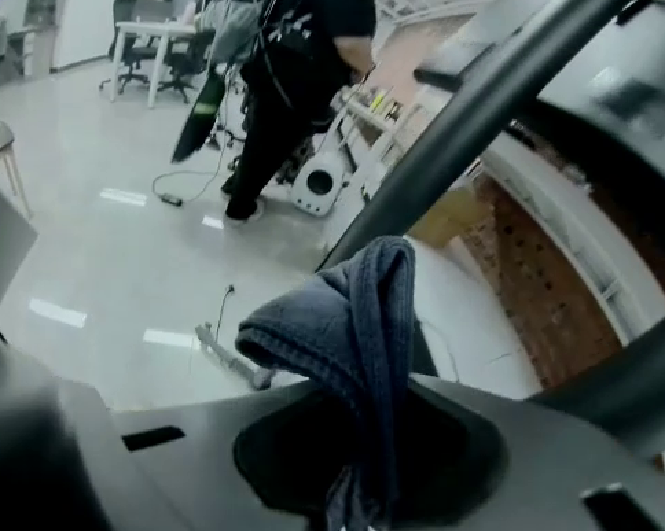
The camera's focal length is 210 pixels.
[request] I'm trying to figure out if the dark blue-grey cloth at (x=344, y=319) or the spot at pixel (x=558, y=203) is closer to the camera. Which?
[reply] the dark blue-grey cloth at (x=344, y=319)
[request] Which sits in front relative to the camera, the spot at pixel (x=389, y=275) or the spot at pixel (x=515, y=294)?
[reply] the spot at pixel (x=389, y=275)
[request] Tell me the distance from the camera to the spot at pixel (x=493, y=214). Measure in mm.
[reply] 937 millimetres
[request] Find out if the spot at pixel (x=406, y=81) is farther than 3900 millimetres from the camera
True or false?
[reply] false
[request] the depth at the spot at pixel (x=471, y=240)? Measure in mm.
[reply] 1045 millimetres
